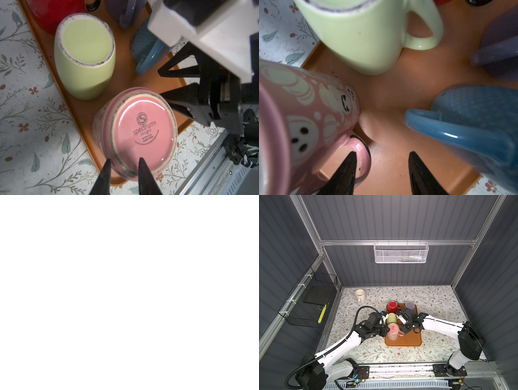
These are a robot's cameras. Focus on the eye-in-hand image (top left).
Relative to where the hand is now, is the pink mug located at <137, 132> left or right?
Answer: Right
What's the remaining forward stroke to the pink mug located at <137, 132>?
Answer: 0.8in
